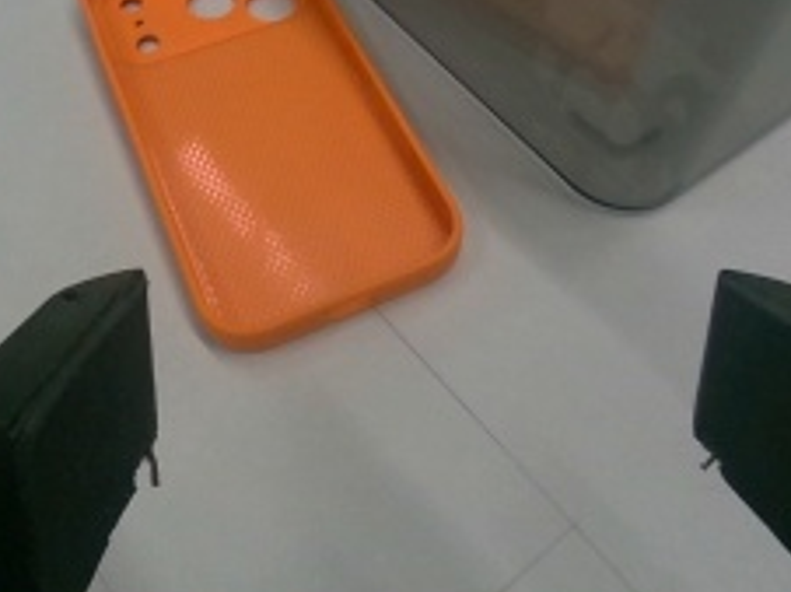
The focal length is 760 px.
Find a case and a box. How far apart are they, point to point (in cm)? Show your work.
Case: pixel (271, 124), depth ≈ 23.1 cm
Box: pixel (635, 5), depth ≈ 16.4 cm
Gap across the image ≈ 8.7 cm
Depth gap = 23.1 - 16.4 = 6.7 cm
Distance = √(gap across the image² + depth gap²) = √(8.7² + 6.7²) = 11.0 cm
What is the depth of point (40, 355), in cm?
7.6
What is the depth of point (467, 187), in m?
0.22
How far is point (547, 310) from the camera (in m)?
0.20
